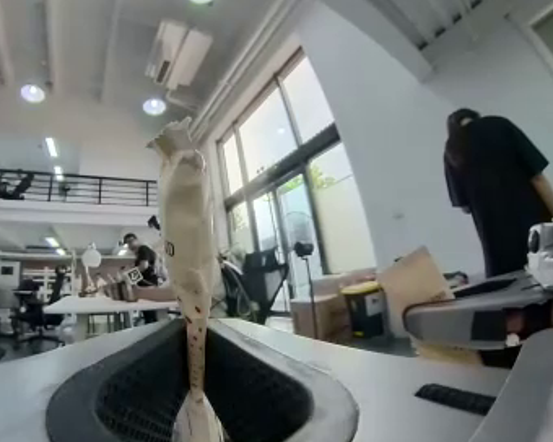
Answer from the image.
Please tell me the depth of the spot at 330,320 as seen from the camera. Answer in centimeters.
approximately 278.3 cm
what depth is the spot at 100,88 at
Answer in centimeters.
approximately 426.3 cm
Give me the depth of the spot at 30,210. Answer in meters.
approximately 3.236 m
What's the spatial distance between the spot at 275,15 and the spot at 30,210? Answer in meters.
approximately 5.841 m
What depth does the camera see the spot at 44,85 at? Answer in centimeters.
approximately 345.1 cm
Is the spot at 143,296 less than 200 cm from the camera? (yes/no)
yes
